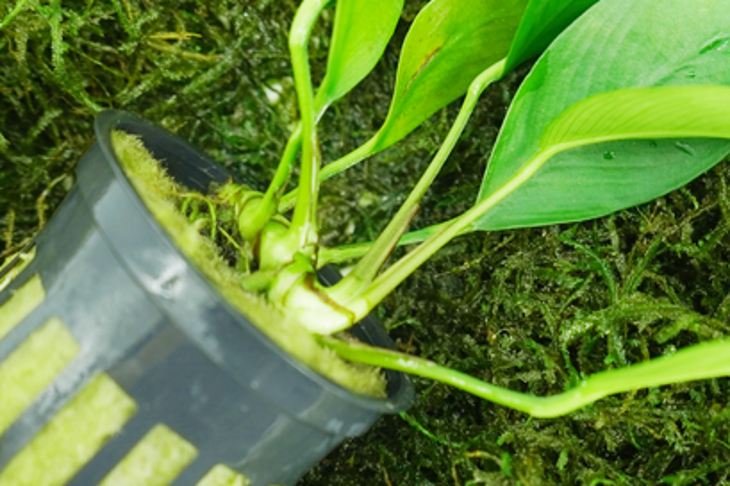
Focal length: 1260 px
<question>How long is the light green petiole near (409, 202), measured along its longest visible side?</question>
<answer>approximately 3.8 cm</answer>
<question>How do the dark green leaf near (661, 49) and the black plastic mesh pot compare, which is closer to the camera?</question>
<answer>the black plastic mesh pot</answer>
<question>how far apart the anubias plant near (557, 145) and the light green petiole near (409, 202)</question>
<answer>approximately 2.3 cm</answer>
